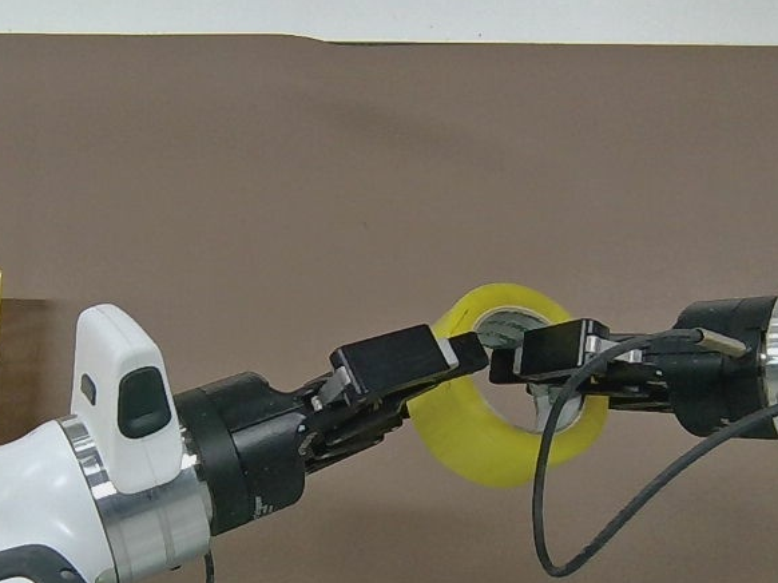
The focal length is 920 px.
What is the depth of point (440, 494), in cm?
86.9
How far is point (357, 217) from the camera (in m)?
0.907
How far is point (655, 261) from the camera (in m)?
0.899
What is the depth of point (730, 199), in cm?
91.0
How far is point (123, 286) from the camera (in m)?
0.894
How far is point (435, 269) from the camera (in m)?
0.897
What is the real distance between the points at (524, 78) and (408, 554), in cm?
49.1
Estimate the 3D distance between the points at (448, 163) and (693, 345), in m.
0.495
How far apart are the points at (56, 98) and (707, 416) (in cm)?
73.2
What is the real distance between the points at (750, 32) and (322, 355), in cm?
55.1
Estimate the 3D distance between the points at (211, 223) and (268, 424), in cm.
49.1
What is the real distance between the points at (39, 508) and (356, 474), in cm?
48.4
